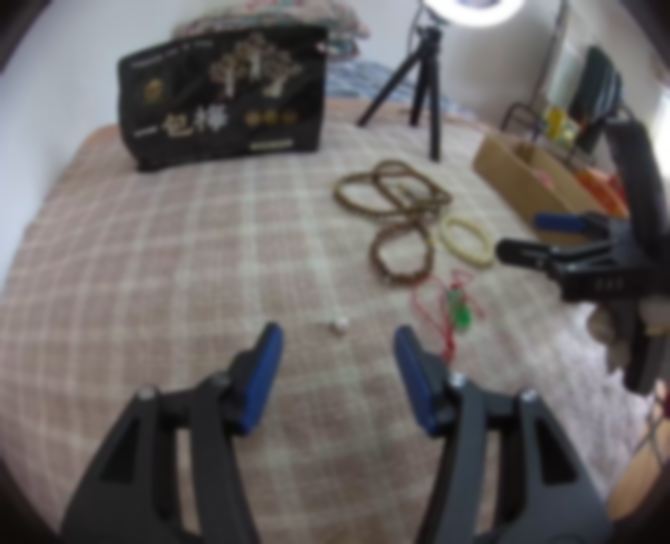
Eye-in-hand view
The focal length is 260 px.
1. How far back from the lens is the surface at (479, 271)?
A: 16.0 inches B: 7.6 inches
B
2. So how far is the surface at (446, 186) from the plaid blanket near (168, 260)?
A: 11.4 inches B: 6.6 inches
A
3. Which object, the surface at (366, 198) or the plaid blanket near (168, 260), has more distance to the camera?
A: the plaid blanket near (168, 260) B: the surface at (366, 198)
B
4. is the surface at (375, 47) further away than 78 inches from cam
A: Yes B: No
B
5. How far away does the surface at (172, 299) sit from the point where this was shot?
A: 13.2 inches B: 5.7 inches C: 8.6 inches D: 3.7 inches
B
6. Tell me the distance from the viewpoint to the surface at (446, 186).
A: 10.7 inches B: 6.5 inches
A
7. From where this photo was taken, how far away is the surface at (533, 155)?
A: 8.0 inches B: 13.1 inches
B
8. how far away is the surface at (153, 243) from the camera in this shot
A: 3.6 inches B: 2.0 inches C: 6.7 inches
C
